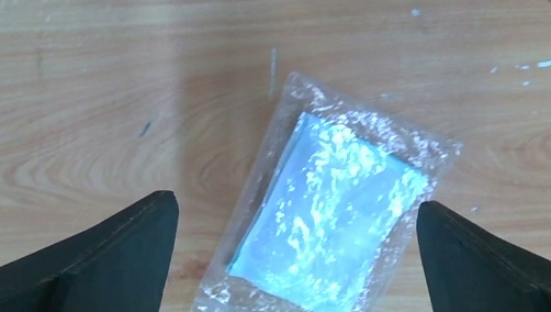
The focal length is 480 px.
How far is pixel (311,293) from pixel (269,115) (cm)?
9 centimeters
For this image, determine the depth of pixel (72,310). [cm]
9 centimeters
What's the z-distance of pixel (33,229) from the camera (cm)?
23 centimeters
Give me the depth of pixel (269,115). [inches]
9 inches
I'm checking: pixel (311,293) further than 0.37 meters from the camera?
No
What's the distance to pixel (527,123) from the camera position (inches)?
9 inches
